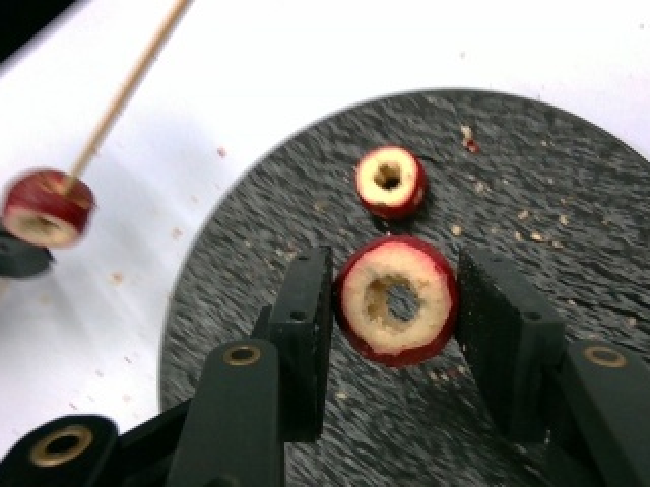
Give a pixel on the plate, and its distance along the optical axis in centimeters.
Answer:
[618, 264], 14.8 centimeters

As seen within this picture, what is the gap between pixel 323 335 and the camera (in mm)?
82

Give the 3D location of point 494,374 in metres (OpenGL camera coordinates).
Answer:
(0.031, -0.024, -0.078)

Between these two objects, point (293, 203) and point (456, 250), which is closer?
point (456, 250)

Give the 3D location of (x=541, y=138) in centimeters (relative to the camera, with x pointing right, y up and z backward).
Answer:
(8.8, 4.3, -17.3)

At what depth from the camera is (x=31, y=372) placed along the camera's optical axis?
247 millimetres

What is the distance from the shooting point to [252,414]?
0.182ft

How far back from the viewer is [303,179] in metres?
0.211

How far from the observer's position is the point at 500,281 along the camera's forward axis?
80 mm

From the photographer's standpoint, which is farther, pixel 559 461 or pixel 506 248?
pixel 506 248

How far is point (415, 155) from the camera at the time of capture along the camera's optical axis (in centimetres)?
19.6

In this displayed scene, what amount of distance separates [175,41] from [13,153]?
146 millimetres

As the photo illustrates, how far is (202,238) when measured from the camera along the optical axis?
21.1cm

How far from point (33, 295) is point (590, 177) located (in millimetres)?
298

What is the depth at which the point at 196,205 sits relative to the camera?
0.830ft

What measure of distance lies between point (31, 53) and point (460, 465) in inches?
17.85

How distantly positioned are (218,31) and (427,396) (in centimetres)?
27.9

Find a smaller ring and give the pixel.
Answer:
(391,183)

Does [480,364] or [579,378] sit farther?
[480,364]
